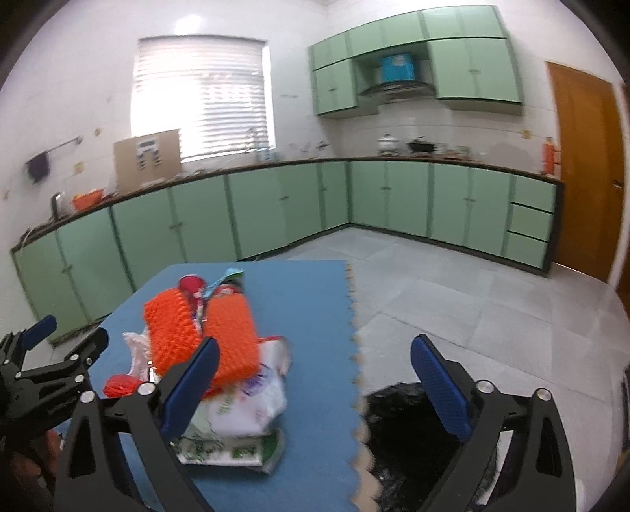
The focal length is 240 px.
Question: I need to know: is the point at x=501, y=200 nearer the camera than the point at x=341, y=171 is?
1: No 2: Yes
Answer: 2

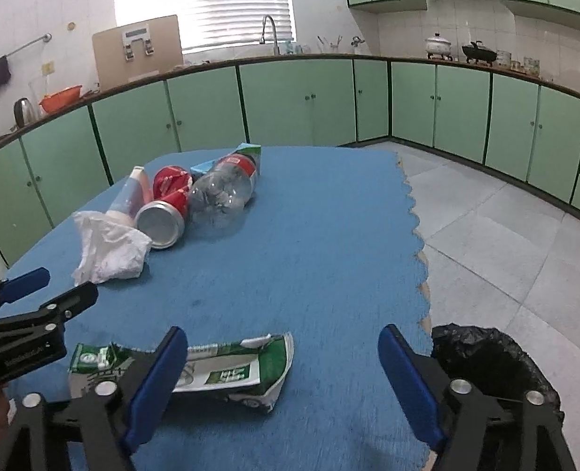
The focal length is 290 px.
Question: I need to know: is the point at x=320, y=185 nearer the camera than the point at x=370, y=388 is?
1: Yes 2: No
Answer: 2

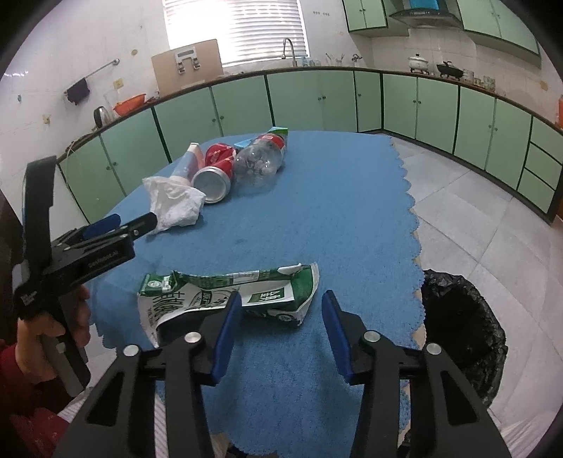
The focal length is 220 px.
Question: I need to know: is the point at x=273, y=182 nearer the camera than the point at x=413, y=158 is?
1: No 2: Yes
Answer: 2

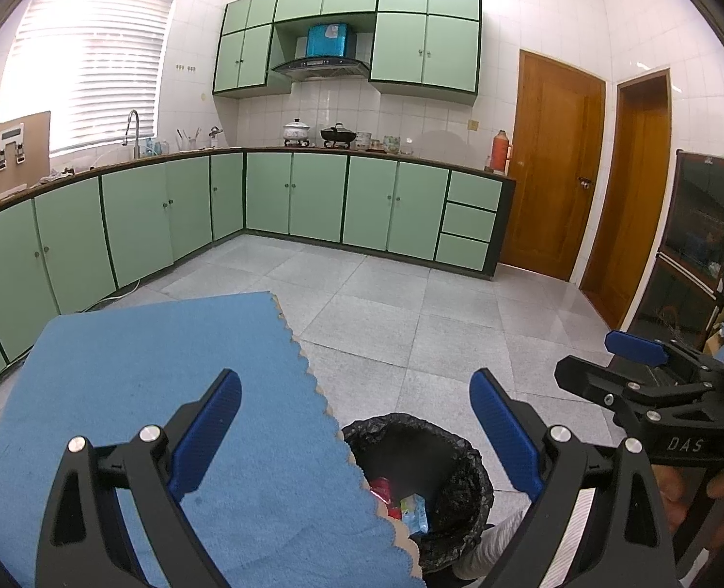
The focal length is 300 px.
Question: I need to know: is the point at x=409, y=495 nearer the camera than the point at x=580, y=192 is?
1: No 2: Yes
Answer: 2

